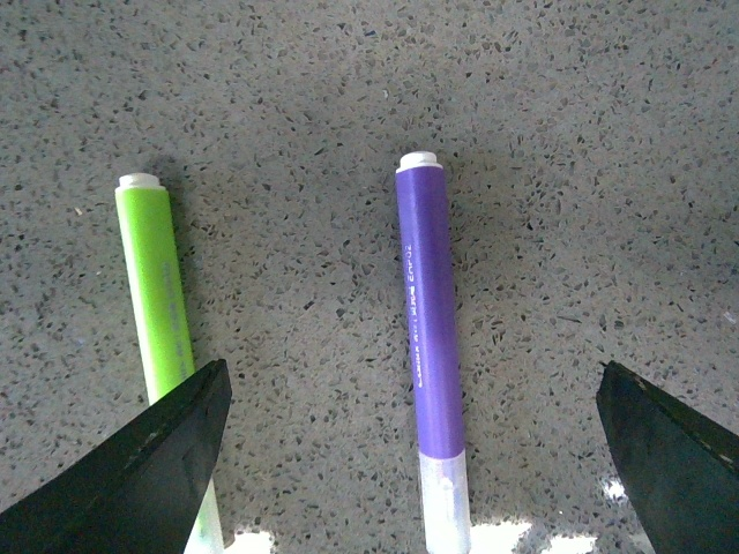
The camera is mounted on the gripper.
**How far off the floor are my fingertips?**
The tips are 0.052 m up.

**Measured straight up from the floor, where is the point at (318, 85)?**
Its height is 0.000 m.

